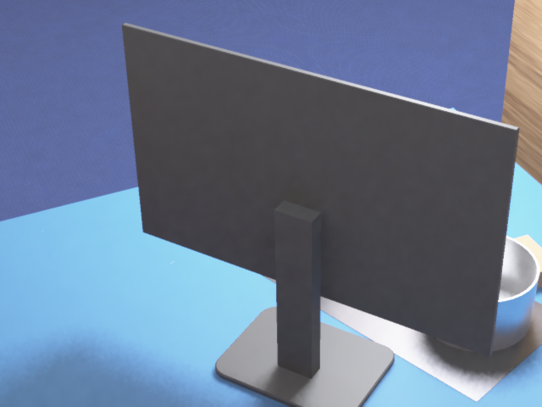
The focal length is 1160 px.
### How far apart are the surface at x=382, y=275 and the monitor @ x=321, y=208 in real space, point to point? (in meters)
0.1 m

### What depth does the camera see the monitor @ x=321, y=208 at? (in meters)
1.5 m

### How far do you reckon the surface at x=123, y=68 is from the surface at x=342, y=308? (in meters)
2.2 m

